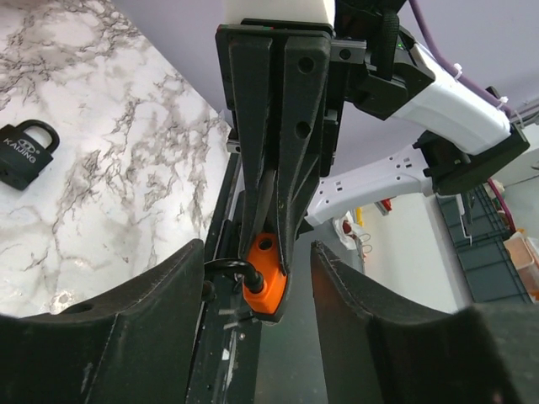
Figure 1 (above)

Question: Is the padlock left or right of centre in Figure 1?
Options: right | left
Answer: left

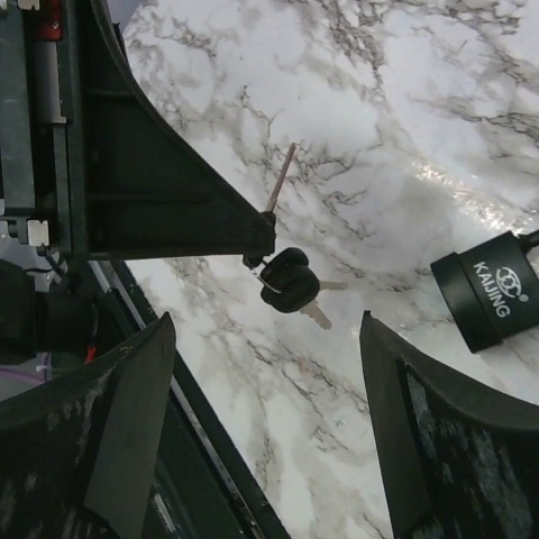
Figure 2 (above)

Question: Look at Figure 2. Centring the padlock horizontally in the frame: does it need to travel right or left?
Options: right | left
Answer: left

